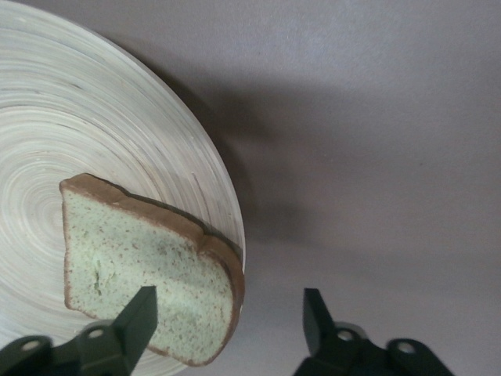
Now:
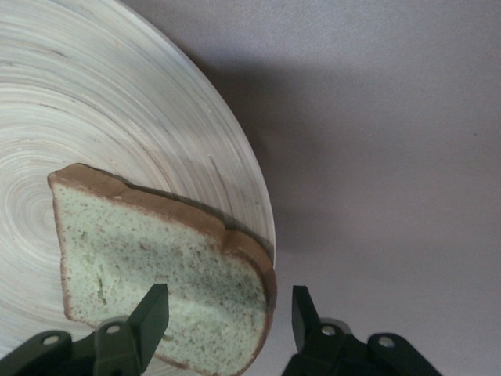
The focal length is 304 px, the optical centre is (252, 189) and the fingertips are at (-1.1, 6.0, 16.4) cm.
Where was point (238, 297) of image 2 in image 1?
[210, 292]
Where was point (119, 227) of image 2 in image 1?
[115, 228]
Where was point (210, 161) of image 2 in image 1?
[193, 177]
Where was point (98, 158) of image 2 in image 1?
[102, 170]
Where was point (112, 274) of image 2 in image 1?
[107, 269]
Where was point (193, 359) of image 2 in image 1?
[172, 346]
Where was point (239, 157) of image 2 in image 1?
[215, 175]
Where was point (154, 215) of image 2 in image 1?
[144, 220]
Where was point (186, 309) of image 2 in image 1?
[168, 301]
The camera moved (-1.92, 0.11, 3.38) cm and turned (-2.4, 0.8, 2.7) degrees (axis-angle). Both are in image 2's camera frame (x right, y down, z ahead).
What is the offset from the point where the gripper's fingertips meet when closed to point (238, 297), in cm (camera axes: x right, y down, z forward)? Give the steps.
In image 1: (210, 292)
Lens distortion: small
With the camera's turn undone = (210, 292) rotated by (2.4, -0.8, -2.7) degrees = (211, 280)
Disparity in x = 211 - 238 = -27 px
Pixels from centre = 211 - 252 = -41 px
Depth = (focal length × move right - pixels from centre × move ahead) / disparity = (304 × (-1.92) - (-41) × 3.38) / (-27) = (-583.68 - (-138.58)) / (-27) = -445.1 / (-27) = 16.5 cm
Right of the camera = (x - centre x) × depth / focal length = (238 - 252) × 16.5 / 304 = -0.8 cm
Down from the camera = (y - centre y) × depth / focal length = (297 - 189) × 16.5 / 304 = 5.9 cm
From the fingertips = (right, down, depth) - fingertips = (-0.8, 5.9, 16.5) - (-1.1, 6.0, 16.4) = (0.3, -0.1, 0.1) cm
If I closed now, would that point be between the fingertips? yes
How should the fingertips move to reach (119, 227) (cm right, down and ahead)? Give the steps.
In image 1: (115, 228)
Lens distortion: small
With the camera's turn undone = (115, 228) rotated by (2.4, -0.8, -2.7) degrees = (112, 222)
Disparity in x = 112 - 119 = -7 px, too small to triangulate
Depth ≈ 17.0 cm
Right of the camera = (x - centre x) × depth / focal length = (119 - 252) × 17.0 / 304 = -7.4 cm
Down from the camera = (y - centre y) × depth / focal length = (227 - 189) × 17.0 / 304 = 2.1 cm
From the fingertips = (right, down, depth) - fingertips = (-7.4, 2.1, 17.0) - (-1.1, 6.0, 16.4) = (-6.3, -3.9, 0.6) cm
If I closed now, would that point be between the fingertips? no
